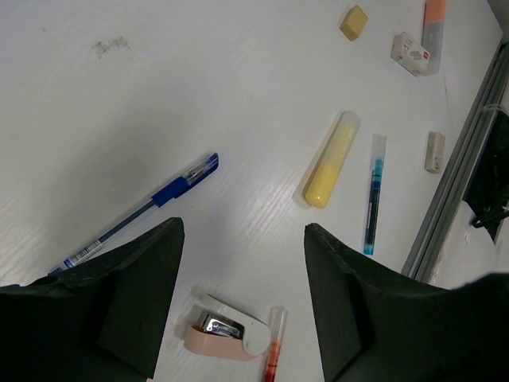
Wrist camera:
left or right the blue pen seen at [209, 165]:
left
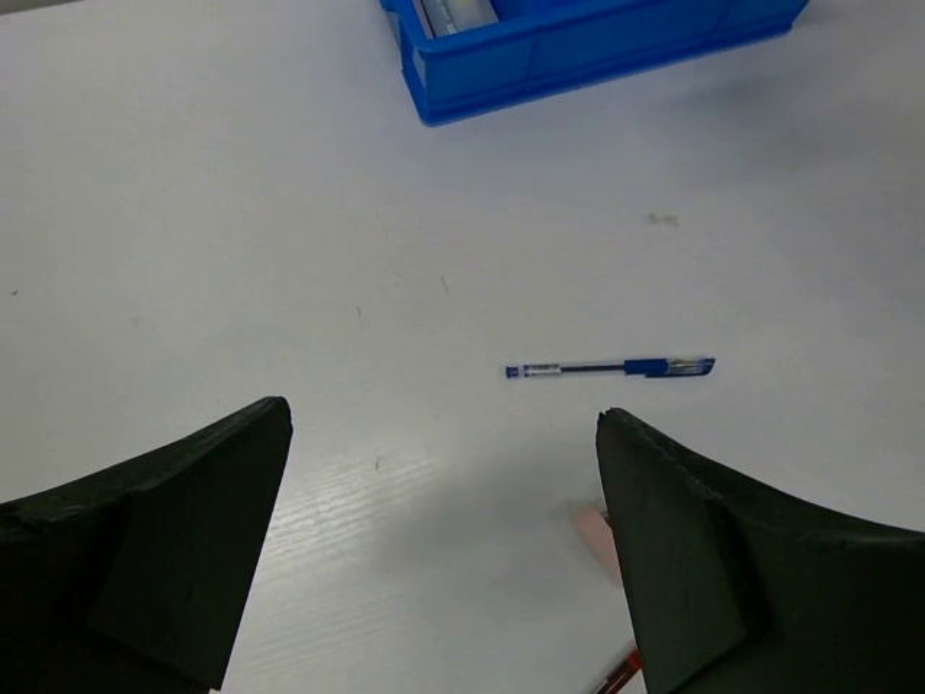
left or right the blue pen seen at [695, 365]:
right
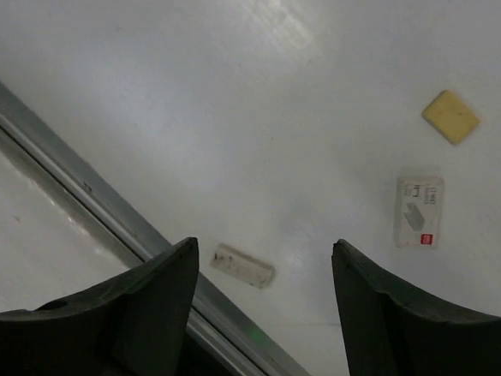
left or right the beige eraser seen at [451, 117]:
right
